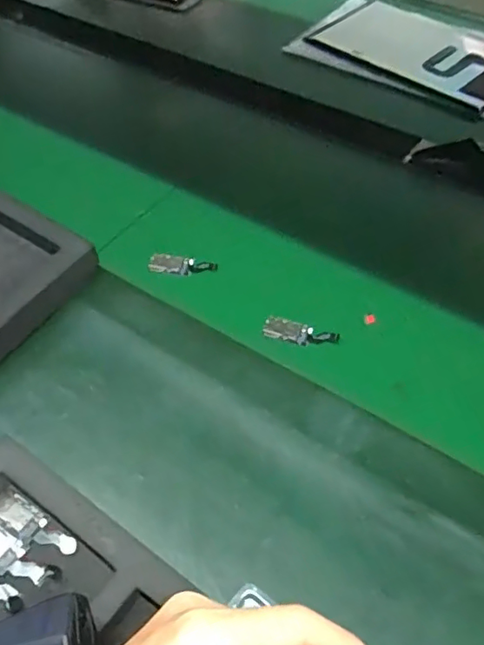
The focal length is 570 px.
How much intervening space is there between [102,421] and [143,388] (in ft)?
0.128

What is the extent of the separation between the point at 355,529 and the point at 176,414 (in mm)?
147

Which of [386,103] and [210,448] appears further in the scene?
[386,103]

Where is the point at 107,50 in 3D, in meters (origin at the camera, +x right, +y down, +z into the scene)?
(-0.183, -0.362, 0.785)

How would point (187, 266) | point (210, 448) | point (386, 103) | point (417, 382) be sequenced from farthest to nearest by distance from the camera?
point (386, 103) > point (187, 266) > point (417, 382) > point (210, 448)

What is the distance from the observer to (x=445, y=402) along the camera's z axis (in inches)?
16.92

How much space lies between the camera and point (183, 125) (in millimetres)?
774

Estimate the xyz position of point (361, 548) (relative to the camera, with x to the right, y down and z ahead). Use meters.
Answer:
(0.076, 0.146, 0.360)

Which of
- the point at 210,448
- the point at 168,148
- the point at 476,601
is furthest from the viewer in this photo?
the point at 168,148

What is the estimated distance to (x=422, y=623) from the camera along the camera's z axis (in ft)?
1.096

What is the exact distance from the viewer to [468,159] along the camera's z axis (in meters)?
0.615

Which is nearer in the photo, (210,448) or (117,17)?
(210,448)

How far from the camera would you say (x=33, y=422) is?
411 millimetres

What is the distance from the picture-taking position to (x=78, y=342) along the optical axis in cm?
44.9

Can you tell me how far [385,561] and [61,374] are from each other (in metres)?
0.270

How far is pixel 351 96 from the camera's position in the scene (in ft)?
2.389

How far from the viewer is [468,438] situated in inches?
16.28

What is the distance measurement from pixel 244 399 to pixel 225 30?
2.069 ft

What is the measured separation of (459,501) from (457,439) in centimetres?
5.4

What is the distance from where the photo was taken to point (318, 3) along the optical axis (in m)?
0.900

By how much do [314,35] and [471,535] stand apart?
660mm

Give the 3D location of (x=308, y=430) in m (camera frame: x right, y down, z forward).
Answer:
(0.047, 0.078, 0.403)
